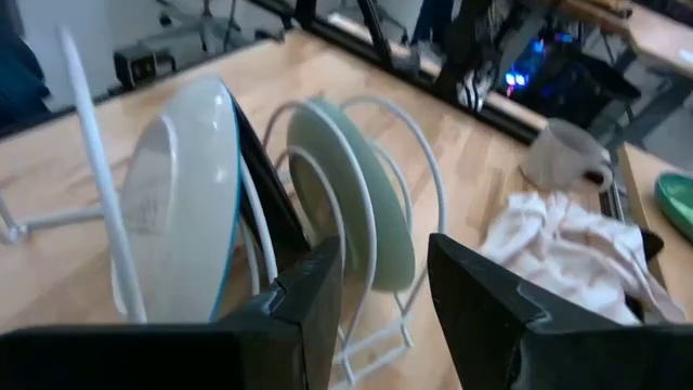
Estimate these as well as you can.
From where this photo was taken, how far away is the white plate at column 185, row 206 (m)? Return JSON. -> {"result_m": 0.170}
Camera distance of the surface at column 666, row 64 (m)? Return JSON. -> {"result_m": 1.666}
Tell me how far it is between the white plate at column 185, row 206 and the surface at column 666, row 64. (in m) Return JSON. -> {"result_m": 2.296}
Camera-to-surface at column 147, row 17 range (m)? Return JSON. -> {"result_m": 2.338}
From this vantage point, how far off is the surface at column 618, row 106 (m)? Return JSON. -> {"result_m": 2.438}
